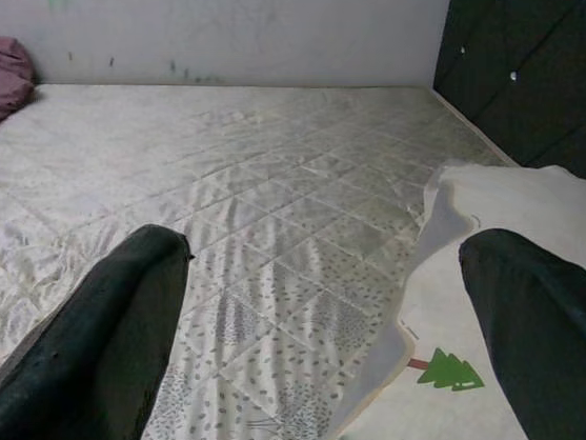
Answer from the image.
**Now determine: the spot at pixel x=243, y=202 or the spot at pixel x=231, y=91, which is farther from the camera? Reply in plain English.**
As for the spot at pixel x=243, y=202 and the spot at pixel x=231, y=91, the farther away is the spot at pixel x=231, y=91.

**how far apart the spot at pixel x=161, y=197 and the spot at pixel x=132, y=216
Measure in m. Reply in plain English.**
From the spot at pixel x=161, y=197 to the spot at pixel x=132, y=216 it is 0.071 m.

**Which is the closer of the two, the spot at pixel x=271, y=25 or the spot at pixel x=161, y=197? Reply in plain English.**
For the spot at pixel x=271, y=25 versus the spot at pixel x=161, y=197, closer to the camera is the spot at pixel x=161, y=197.

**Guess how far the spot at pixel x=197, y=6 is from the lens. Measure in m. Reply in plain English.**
The spot at pixel x=197, y=6 is at a depth of 1.225 m.

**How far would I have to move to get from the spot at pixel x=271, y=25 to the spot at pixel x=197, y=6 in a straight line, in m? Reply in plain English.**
Measured point to point, the spot at pixel x=271, y=25 and the spot at pixel x=197, y=6 are 0.220 m apart.

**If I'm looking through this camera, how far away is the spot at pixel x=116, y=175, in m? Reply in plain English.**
The distance between the lens and the spot at pixel x=116, y=175 is 0.858 m.

